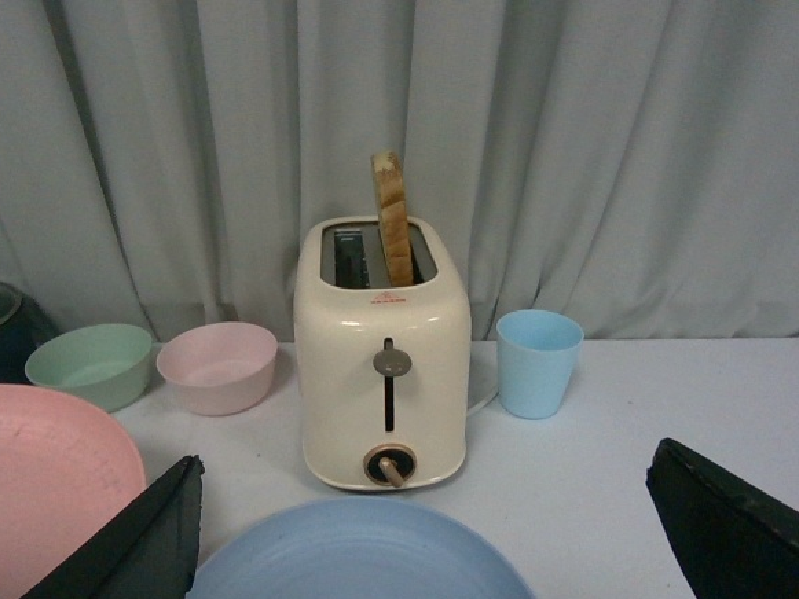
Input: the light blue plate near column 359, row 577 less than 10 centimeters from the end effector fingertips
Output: no
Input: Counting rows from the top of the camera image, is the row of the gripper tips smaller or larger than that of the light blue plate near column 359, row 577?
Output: smaller
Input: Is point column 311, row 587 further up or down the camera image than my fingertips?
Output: down
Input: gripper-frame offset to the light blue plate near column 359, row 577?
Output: left: 0.8 centimeters, down: 25.0 centimeters and forward: 15.7 centimeters
